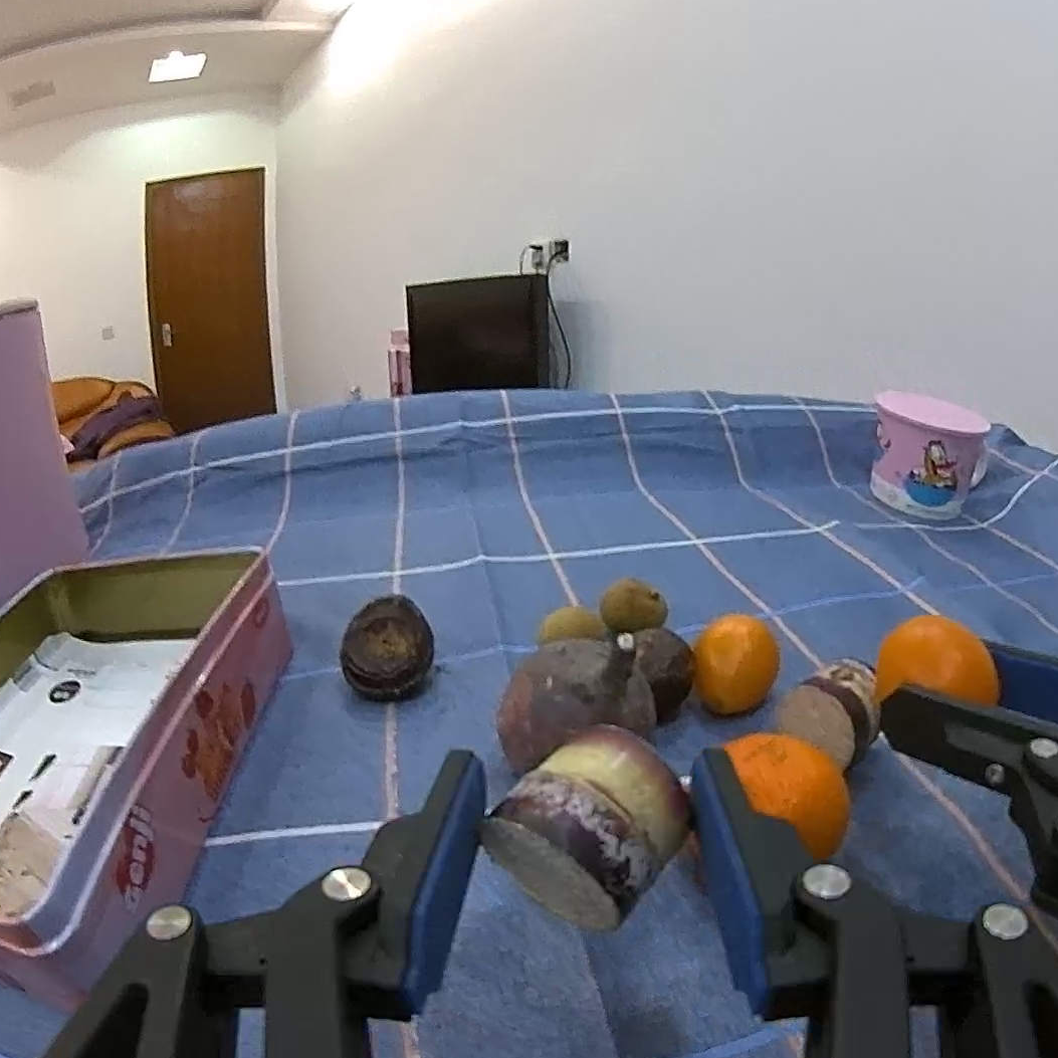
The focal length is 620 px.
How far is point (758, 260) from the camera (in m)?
1.163
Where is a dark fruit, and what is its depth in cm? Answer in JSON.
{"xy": [389, 646], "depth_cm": 23.1}
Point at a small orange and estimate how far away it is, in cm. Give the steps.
Location: (734, 651)
Endpoints: (736, 614), (736, 713)
Apparent size = 713 - 614 = 99 px
Physical size: about 3.8 cm
Depth = focal length * physical size / apparent size = 620 * 3.8 / 99 = 23.8 cm
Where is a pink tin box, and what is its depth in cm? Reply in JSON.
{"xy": [149, 837], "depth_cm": 13.2}
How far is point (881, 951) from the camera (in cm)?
6.2
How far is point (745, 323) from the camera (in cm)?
125.6
